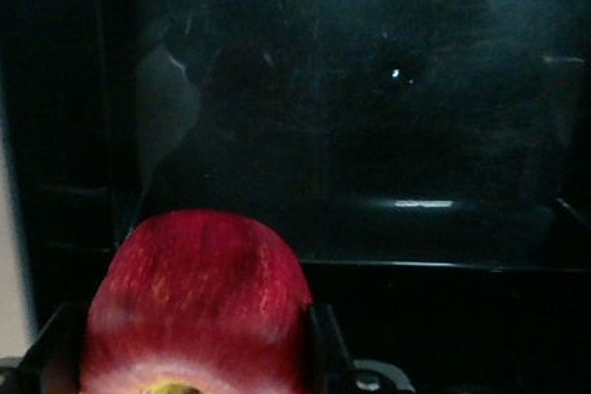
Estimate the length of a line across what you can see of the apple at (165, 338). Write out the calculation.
Actual size ≈ 5.6 cm
Edges: (85, 336), (303, 342)
Apparent size = √((303 − 85)² + (342 − 336)²) = 218 px
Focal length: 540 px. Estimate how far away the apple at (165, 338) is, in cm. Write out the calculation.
Depth = focal length × actual size ÷ apparent size = 540 × 5.6 ÷ 218 = 13.9 cm
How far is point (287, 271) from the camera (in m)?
0.152
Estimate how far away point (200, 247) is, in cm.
15.0
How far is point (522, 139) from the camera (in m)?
0.279
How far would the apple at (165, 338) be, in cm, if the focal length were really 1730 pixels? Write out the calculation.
Depth = focal length × actual size ÷ apparent size = 1730 × 5.6 ÷ 218 = 44.4 cm
